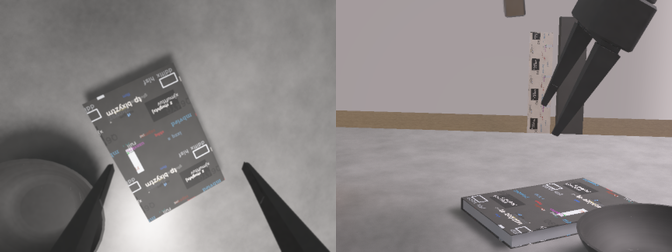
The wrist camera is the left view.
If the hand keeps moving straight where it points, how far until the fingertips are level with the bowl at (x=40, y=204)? The axial distance from the jaws to the bowl at (x=40, y=204) is 43mm.
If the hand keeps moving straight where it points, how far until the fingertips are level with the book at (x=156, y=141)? The axial distance from the jaws to the book at (x=156, y=141) is 90mm.
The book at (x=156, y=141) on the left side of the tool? Yep
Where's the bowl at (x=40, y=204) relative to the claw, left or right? To center on the bowl at (x=40, y=204), the arm must translate left.
